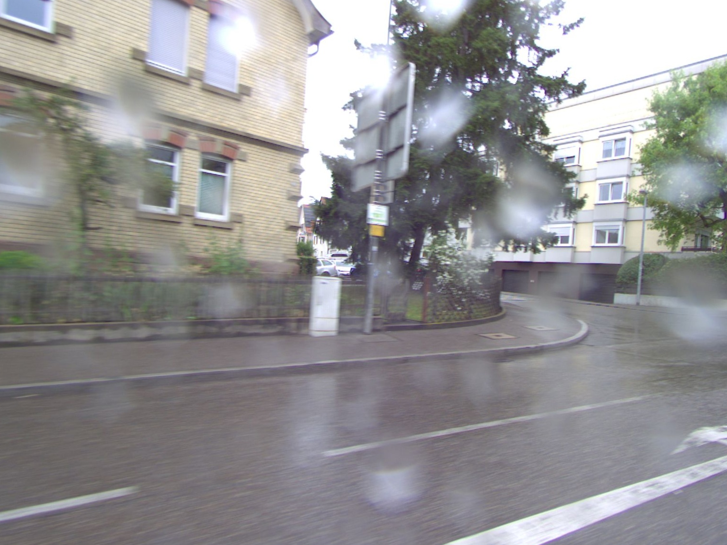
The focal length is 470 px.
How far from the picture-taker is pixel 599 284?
3142 centimetres

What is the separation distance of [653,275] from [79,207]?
877 inches

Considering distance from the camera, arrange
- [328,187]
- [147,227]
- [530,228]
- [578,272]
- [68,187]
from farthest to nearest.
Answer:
1. [578,272]
2. [328,187]
3. [530,228]
4. [147,227]
5. [68,187]

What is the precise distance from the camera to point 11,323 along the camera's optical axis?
6869 mm

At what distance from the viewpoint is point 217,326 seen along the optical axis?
27.1ft

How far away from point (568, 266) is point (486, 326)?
25469mm

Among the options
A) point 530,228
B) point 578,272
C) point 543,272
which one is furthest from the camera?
point 543,272

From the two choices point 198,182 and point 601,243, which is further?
point 601,243

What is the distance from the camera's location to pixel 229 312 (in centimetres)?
865

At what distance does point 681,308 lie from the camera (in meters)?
18.6

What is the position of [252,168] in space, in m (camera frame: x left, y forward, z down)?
(2.79, 11.76, -2.51)

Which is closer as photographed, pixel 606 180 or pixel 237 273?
pixel 237 273

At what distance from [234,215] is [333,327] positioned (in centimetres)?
420

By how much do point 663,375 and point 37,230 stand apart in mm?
11176

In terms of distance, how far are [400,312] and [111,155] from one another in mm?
6902

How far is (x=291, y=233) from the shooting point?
493 inches

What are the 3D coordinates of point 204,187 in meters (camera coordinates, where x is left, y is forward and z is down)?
(3.77, 11.19, -1.93)

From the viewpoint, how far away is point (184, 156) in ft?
35.1

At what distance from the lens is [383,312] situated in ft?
33.1

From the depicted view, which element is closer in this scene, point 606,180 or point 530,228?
point 530,228

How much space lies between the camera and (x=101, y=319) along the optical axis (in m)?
7.40

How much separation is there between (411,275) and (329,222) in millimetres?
4360

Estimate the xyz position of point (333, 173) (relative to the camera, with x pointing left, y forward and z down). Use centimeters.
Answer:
(123, 1960, -396)
